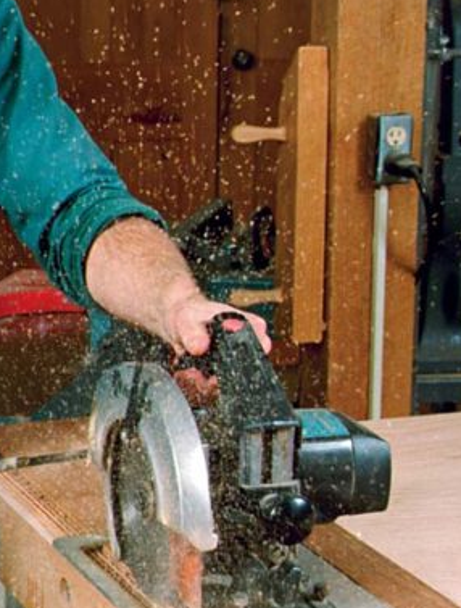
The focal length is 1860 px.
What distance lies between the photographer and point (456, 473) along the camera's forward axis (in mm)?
2080

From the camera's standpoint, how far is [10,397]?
3.40 meters

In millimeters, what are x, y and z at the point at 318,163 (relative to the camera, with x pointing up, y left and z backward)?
(228, -143, -3049)

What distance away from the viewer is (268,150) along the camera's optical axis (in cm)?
605

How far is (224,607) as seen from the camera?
1.60m

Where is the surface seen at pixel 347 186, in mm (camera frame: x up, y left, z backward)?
(192, -190, -3051)

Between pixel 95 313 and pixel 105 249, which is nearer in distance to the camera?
pixel 105 249

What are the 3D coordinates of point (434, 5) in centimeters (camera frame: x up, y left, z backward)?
(49, -34, -312)

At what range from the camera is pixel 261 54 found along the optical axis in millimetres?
5827

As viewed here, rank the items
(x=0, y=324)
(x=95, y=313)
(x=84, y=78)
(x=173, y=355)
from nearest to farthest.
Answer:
1. (x=173, y=355)
2. (x=95, y=313)
3. (x=0, y=324)
4. (x=84, y=78)

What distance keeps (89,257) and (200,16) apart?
3832 mm

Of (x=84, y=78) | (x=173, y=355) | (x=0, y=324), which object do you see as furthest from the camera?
(x=84, y=78)

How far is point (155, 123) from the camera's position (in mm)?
5802

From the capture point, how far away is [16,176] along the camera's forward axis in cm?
206

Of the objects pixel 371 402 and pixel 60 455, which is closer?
pixel 60 455

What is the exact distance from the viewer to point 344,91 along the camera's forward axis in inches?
119

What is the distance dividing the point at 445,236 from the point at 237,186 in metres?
2.67

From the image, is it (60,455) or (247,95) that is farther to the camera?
(247,95)

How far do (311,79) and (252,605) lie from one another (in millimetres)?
1524

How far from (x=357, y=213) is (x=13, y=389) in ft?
2.49

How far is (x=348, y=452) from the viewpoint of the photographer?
1.62 m

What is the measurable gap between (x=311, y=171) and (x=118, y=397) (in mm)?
1424

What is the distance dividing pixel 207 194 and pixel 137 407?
429cm
